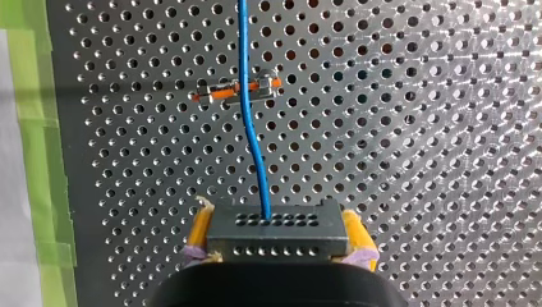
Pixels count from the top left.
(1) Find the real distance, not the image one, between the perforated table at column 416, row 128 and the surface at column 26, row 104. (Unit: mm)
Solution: About 351 mm.
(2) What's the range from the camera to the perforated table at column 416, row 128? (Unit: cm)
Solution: About 32.7 cm.
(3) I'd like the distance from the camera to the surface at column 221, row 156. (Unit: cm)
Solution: About 35.0 cm.
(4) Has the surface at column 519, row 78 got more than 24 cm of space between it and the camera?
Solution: Yep.
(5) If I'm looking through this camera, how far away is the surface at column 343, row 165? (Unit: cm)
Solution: About 34.5 cm.
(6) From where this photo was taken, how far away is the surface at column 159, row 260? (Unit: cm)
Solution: About 38.1 cm.
